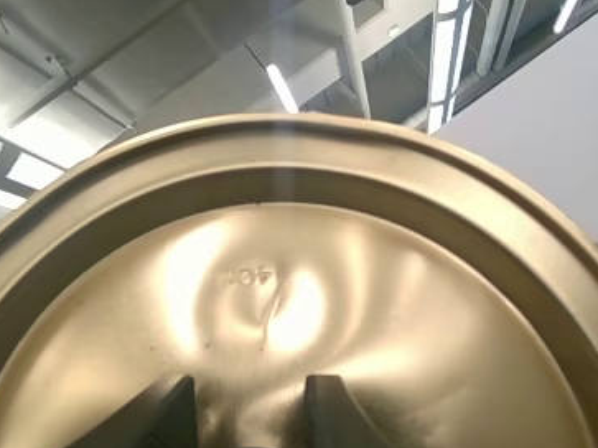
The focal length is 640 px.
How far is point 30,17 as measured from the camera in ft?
5.41

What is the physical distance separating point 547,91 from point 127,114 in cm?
188.2

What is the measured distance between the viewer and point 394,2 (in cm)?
281.8

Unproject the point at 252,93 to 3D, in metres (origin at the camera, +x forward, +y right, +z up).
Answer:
(2.645, -0.187, 0.534)

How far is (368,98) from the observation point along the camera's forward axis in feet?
11.58

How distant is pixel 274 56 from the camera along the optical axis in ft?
8.39

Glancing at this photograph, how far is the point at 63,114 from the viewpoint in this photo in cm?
196.0

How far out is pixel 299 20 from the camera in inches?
96.02

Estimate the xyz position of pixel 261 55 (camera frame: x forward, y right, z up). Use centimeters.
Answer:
(249.7, -14.5, 65.0)

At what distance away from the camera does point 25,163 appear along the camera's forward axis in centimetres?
175.8

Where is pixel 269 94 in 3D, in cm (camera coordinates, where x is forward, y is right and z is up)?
(271.9, -12.4, 54.2)

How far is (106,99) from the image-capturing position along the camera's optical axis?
202.0 centimetres

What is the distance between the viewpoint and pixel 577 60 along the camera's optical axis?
419 millimetres
